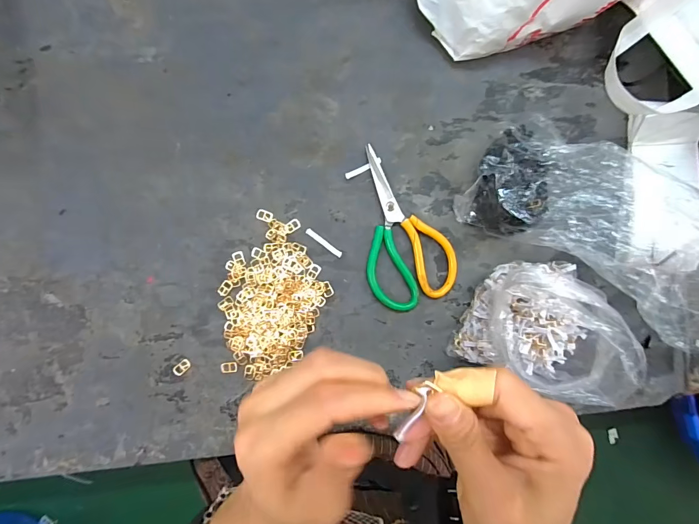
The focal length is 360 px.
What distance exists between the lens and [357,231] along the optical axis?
0.436 metres

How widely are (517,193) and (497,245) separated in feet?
0.274

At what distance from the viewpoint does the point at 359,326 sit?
43.9cm

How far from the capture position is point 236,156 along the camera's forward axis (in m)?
0.423

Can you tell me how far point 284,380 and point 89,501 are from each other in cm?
134.1

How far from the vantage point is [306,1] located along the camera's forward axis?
1.400 ft

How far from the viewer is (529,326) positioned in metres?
0.387

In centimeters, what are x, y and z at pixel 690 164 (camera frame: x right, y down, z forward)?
(40.7, -11.7, 43.1)

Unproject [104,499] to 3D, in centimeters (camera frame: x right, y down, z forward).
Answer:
(-73.0, 70.7, 107.8)

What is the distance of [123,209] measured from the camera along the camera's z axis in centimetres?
40.3

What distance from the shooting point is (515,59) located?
1.502ft

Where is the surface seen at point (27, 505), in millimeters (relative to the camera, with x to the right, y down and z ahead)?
(-941, 711, 1057)

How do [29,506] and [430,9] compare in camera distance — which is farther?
[29,506]

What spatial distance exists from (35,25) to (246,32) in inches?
8.75

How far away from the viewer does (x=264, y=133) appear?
0.423 metres

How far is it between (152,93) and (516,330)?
1.580ft

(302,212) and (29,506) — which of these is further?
(29,506)

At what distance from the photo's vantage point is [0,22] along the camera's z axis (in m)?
0.389

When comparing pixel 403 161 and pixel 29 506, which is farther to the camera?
pixel 29 506

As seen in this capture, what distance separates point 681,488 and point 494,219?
1539 millimetres

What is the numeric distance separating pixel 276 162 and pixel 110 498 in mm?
1225
